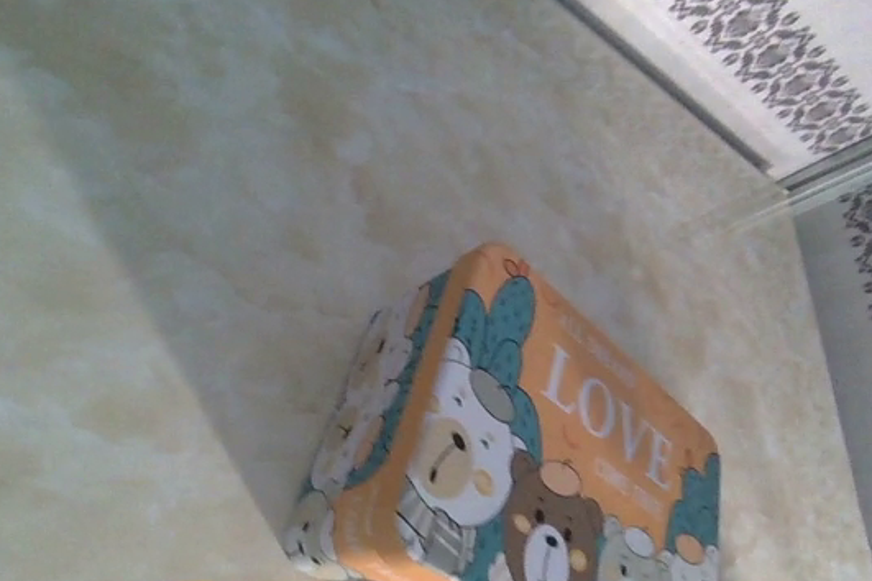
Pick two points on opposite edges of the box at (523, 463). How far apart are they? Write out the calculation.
Real size ≈ 18.2 cm
Edges: (345, 386), (717, 547)
Size in the image = sqrt((717 - 345)^2 + (547 - 386)^2) = 405 px
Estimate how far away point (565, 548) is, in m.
0.227
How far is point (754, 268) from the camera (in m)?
0.626
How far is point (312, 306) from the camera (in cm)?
27.2
